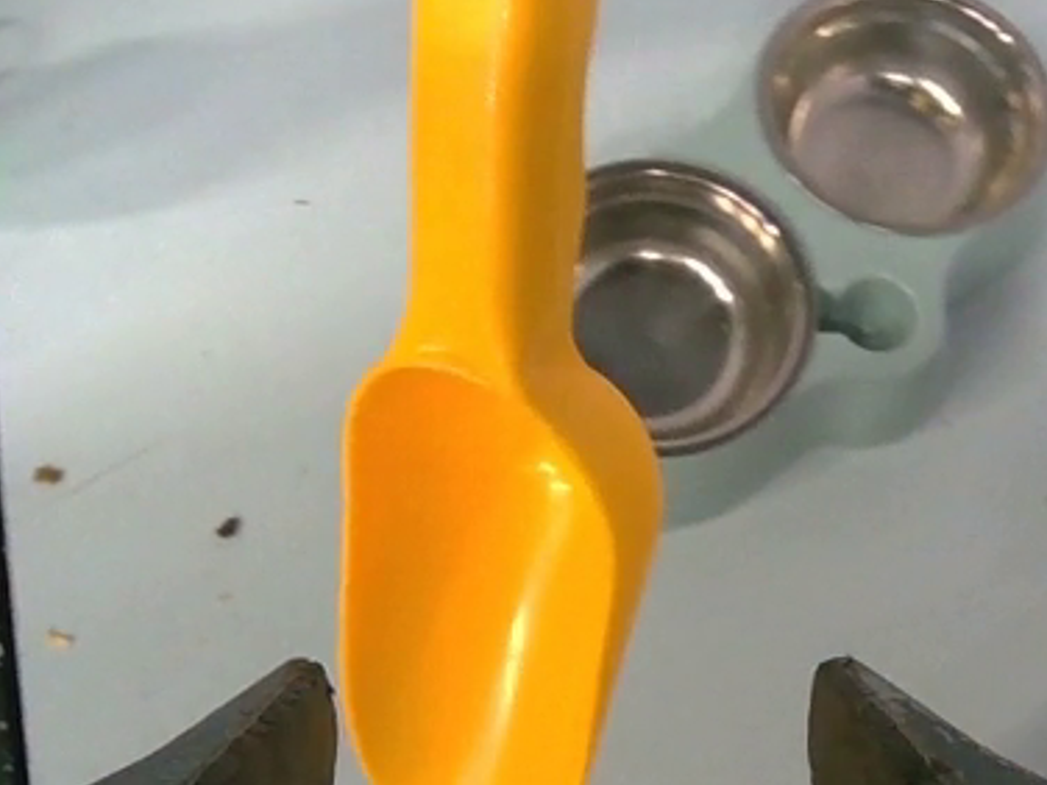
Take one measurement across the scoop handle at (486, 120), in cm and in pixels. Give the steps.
Real span ≈ 2.5 cm
Edges: (410, 117), (580, 125)
Span in pixels = √((580 − 410)² + (125 − 117)²) = 170 px
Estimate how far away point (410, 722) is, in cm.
23.5
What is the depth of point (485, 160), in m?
0.172
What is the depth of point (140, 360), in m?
0.543
